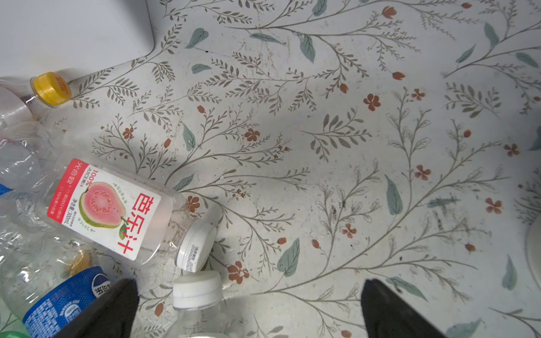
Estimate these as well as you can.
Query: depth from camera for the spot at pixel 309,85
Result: Approximately 0.252m
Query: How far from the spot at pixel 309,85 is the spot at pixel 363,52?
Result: Approximately 0.068m
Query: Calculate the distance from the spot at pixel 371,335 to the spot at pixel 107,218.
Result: Approximately 0.194m
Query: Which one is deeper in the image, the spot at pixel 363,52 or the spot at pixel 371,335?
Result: The spot at pixel 363,52
